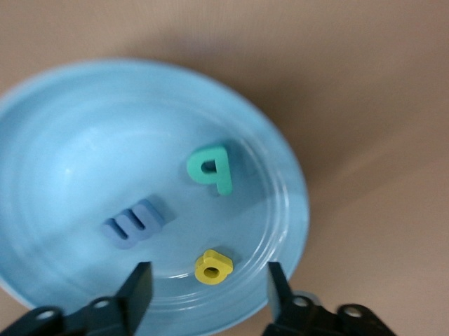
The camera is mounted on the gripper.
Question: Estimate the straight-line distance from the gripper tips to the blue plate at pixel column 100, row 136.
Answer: around 0.103 meters

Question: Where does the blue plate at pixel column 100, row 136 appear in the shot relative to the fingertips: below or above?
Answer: above

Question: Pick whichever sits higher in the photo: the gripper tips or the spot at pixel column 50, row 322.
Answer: the gripper tips

